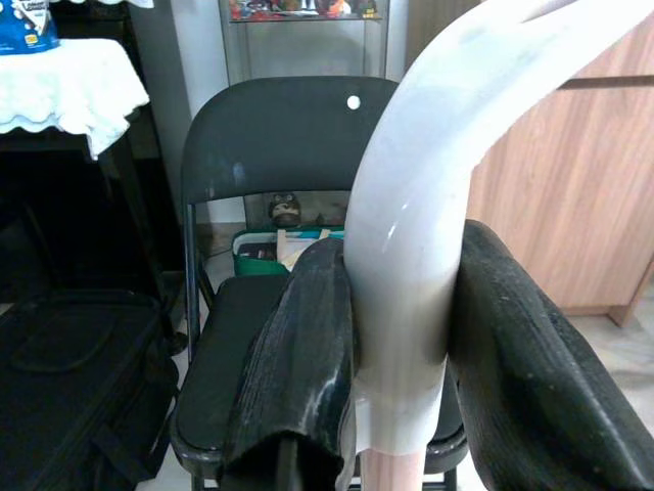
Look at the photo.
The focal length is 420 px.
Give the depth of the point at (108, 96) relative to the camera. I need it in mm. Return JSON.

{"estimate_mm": 755}

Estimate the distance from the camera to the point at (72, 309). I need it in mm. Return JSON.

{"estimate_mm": 940}

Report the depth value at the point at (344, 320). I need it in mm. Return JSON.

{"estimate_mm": 63}

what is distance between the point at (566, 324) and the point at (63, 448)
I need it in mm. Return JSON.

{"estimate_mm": 830}

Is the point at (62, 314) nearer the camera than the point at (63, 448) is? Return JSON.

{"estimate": false}

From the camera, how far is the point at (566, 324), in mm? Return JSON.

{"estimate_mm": 62}

